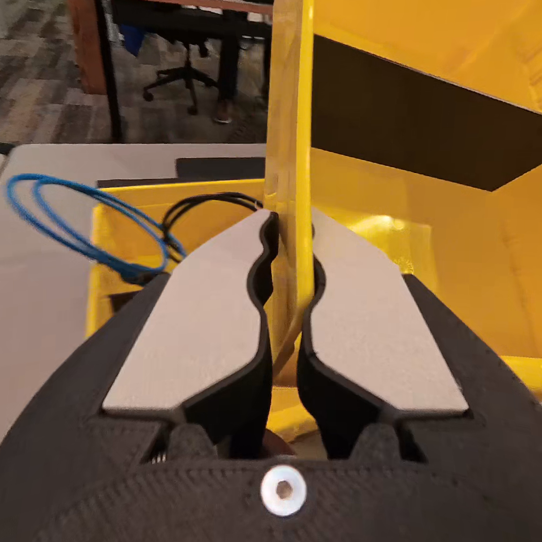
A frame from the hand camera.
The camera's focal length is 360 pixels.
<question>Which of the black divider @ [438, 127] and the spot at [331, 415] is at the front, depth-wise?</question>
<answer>spot at [331, 415]</answer>
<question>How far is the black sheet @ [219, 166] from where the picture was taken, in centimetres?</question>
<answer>68.4</answer>
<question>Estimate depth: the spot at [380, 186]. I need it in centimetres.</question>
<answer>23.5</answer>
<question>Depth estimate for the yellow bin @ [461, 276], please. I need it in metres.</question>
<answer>0.230</answer>
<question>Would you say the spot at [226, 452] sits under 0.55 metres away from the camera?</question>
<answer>Yep.</answer>
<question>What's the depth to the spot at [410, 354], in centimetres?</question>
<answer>7.3</answer>
